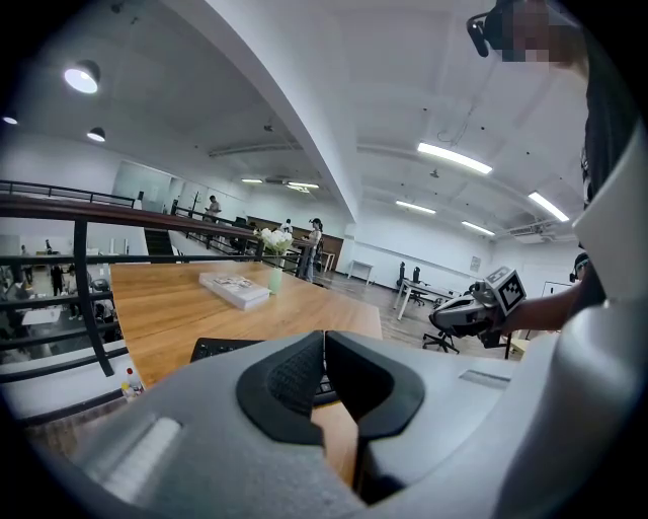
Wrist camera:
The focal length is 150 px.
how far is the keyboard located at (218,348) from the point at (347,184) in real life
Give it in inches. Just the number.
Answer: 147.5
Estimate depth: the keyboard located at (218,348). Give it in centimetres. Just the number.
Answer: 25.1
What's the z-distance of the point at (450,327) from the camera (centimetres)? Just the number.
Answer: 24.5
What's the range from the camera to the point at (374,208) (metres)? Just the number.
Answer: 5.401
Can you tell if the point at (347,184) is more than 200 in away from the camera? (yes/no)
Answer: No.
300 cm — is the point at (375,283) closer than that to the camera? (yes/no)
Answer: No.
